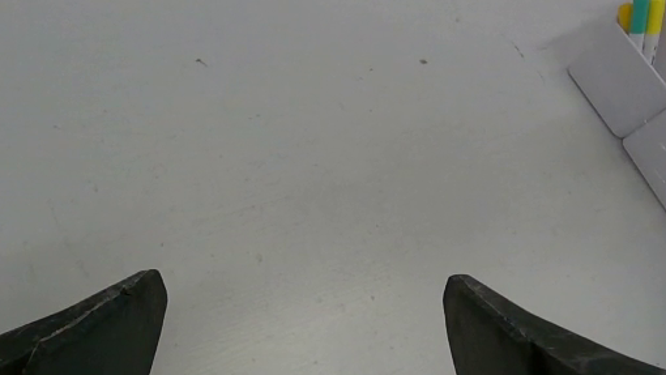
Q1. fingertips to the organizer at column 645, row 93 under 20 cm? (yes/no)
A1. no

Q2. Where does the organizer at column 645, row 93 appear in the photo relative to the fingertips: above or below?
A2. above

